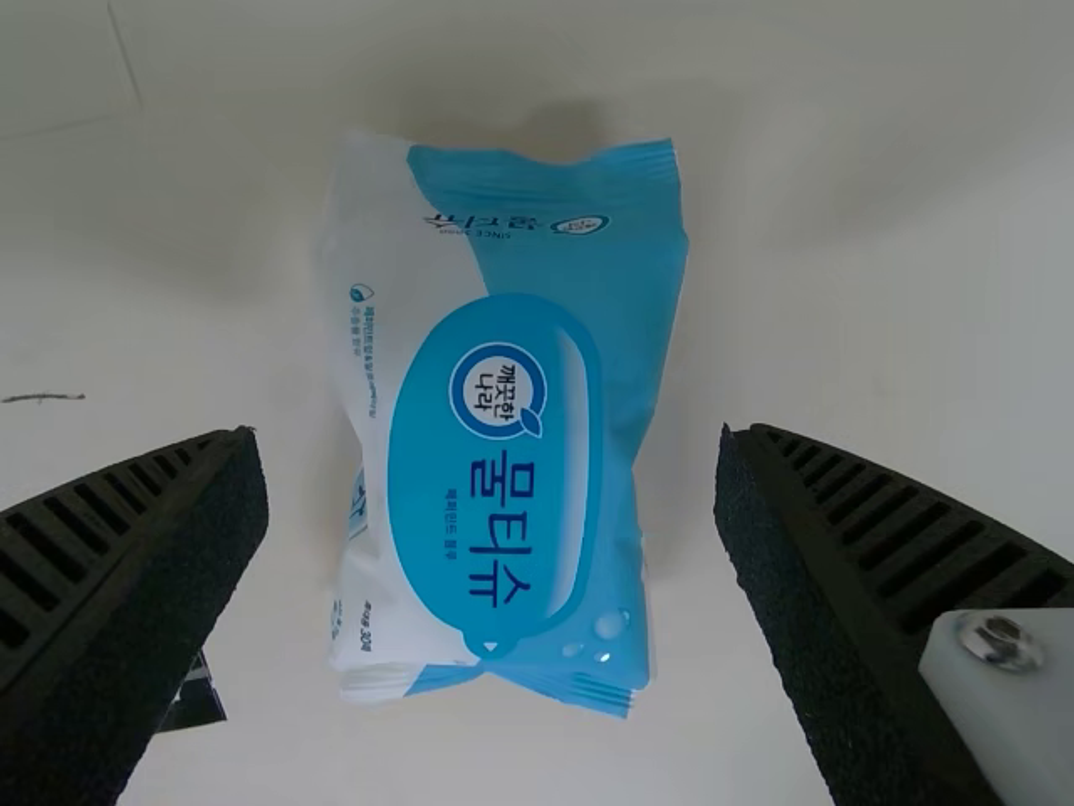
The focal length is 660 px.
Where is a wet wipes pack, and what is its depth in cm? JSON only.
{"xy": [500, 286], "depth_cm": 13.9}
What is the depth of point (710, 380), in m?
0.196
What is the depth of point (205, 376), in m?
0.192
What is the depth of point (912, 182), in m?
0.185
